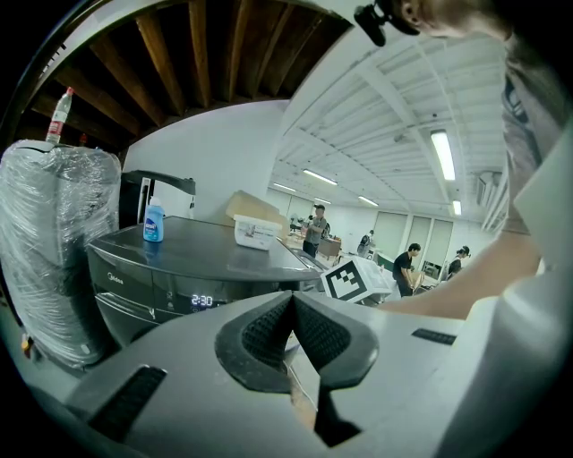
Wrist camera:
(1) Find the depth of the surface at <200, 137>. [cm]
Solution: It's roughly 114.9 centimeters from the lens.
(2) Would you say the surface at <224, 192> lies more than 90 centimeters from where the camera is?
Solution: Yes.
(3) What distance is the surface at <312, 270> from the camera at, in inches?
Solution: 14.7 inches or so.
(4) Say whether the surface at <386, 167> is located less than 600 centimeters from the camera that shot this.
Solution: Yes.
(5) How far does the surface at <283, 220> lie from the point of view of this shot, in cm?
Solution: About 118.6 centimeters.
